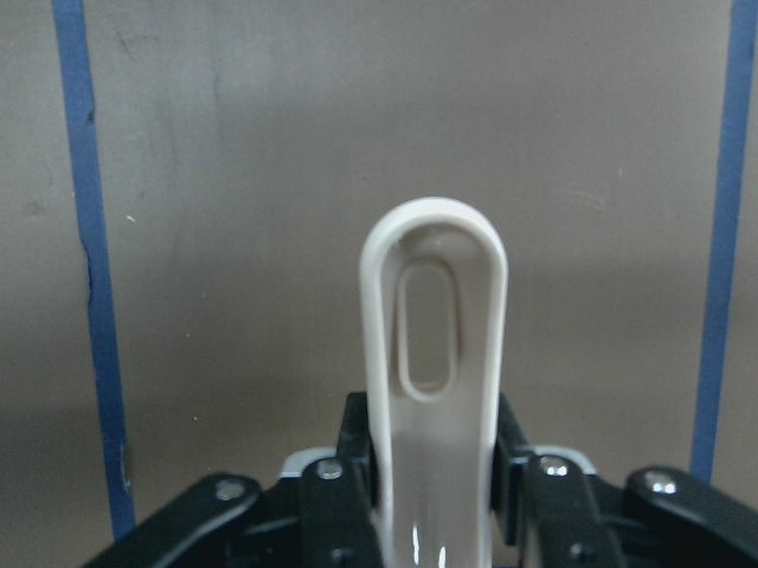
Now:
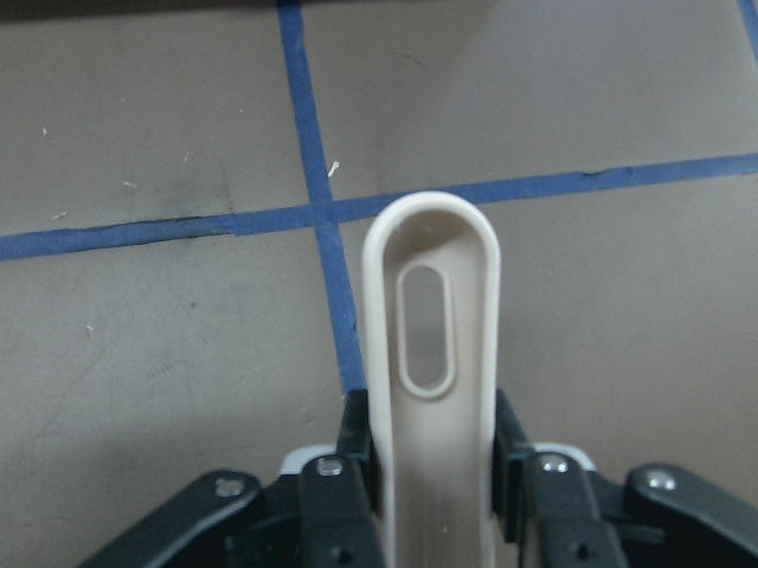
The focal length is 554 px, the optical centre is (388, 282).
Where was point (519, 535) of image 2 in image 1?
on the gripper
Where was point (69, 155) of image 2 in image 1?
out of view
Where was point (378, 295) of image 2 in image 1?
moved
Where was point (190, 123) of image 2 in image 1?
out of view
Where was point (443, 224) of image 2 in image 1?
moved
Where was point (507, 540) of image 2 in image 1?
on the gripper
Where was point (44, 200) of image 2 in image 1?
out of view
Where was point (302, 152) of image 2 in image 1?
out of view
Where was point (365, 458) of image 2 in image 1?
on the gripper
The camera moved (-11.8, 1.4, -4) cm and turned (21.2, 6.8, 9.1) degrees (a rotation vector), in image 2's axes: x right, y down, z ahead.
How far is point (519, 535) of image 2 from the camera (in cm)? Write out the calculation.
Match in image 1: it moves with the camera, so can't triangulate
Depth: about 11.5 cm
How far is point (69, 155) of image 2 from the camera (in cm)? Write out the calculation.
Match in image 1: out of view, so can't triangulate
Depth: about 22.5 cm
